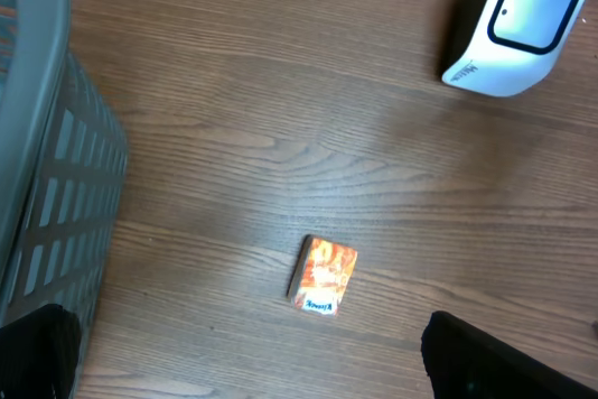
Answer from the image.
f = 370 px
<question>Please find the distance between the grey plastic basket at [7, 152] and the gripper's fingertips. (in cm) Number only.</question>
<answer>9.2</answer>
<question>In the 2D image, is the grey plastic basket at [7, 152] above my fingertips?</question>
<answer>yes</answer>
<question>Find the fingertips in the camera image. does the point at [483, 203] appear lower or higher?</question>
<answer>higher</answer>
